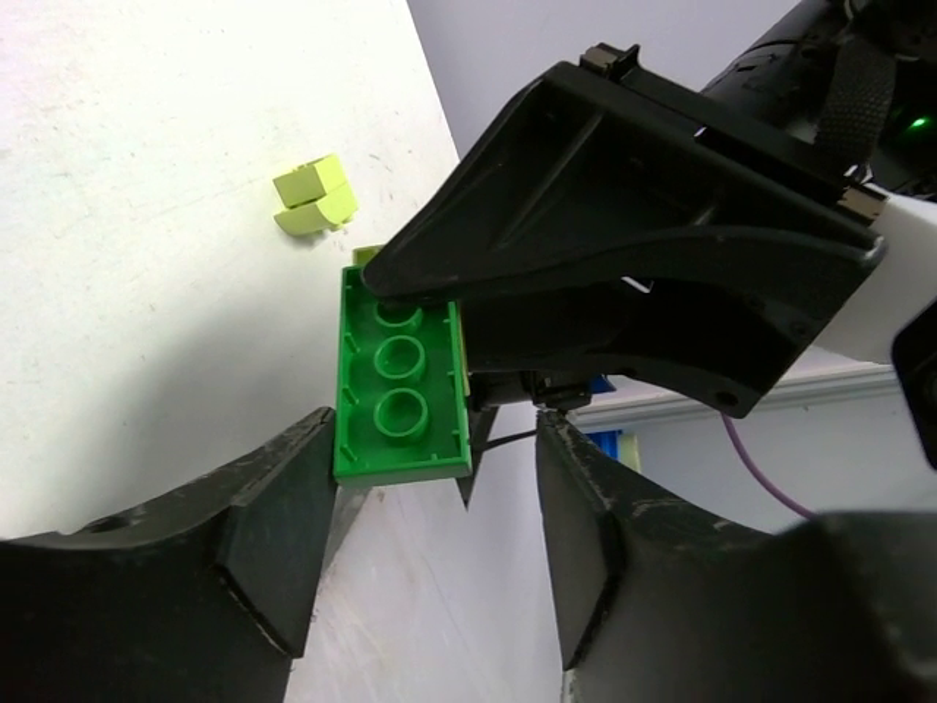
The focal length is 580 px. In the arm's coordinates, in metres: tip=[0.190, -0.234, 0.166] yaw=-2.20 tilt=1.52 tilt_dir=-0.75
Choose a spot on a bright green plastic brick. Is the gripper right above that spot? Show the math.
Bright green plastic brick: pixel (401, 432)
Spot straight below the gripper: (44, 493)
Gap right in the picture: about -0.011 m, after correcting for the viewing angle (in raw pixels, the point is right of the landing spot)
Gap up in the picture: about -0.007 m, after correcting for the viewing angle (in raw pixels, the point is above the landing spot)
Picture right, in the arm's axes = (cos(yaw), sin(yaw)) = (cos(-2.20), sin(-2.20)) = (-0.589, -0.808)
Picture up, in the arm's axes = (-sin(yaw), cos(yaw)) = (0.808, -0.589)
Move = gap right * picture right + gap up * picture up = -0.011 * (-0.589, -0.808) + (-0.007) * (0.808, -0.589) = (0.001, 0.013) m
Target = tip + move = (0.190, -0.234) + (0.001, 0.013) = (0.191, -0.221) m
Length of the move = sqrt(0.001^2 + 0.013^2) = 0.013 m
Lined up (within 0.02 m)? 0.013 < 0.02, so yes
